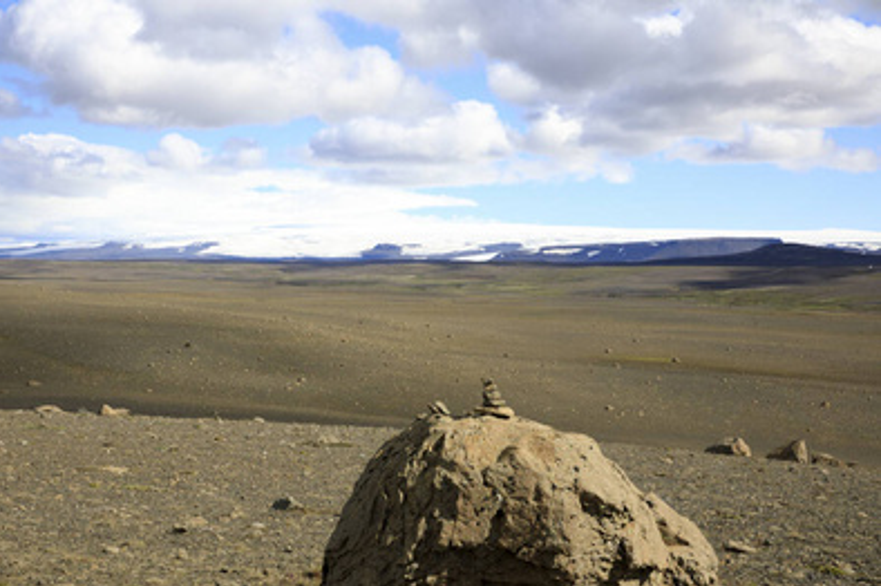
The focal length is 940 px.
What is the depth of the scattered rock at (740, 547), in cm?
1126.6
